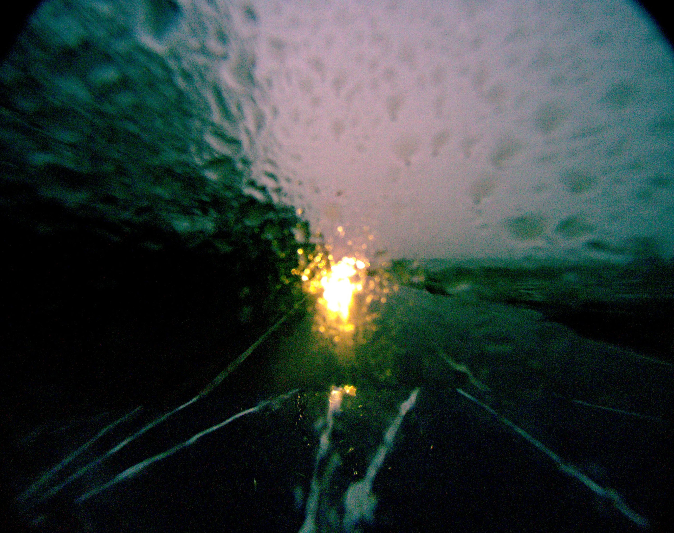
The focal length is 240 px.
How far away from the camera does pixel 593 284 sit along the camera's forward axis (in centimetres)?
3008

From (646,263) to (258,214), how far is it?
1875cm

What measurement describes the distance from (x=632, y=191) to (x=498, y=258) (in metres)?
9.73

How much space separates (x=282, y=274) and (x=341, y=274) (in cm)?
769

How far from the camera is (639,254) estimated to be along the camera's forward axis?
7.47 meters

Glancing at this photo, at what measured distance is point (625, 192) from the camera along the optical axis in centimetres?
749

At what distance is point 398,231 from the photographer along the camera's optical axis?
8.67 ft

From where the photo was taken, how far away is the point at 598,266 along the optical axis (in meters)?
8.15

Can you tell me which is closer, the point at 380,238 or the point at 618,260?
the point at 380,238

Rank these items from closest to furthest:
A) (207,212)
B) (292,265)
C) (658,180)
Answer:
(658,180) → (207,212) → (292,265)

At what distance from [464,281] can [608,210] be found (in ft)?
108

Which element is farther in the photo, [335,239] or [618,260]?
[618,260]

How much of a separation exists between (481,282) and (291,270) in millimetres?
28821

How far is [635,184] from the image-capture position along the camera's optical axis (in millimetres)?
7326

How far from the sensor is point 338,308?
9.53 metres

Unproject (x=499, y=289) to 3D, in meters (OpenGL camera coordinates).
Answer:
(17.76, -2.21, -26.00)

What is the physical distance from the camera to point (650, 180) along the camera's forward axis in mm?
7088

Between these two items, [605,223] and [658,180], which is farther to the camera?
[605,223]

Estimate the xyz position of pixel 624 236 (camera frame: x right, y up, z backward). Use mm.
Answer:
(9285, 1040, -7670)

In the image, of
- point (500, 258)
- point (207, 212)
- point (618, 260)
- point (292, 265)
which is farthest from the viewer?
point (292, 265)

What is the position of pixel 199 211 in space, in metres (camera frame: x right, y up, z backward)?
(-6.60, 2.72, -11.24)

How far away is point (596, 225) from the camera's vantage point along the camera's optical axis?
8.13m

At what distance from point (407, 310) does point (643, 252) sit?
734cm
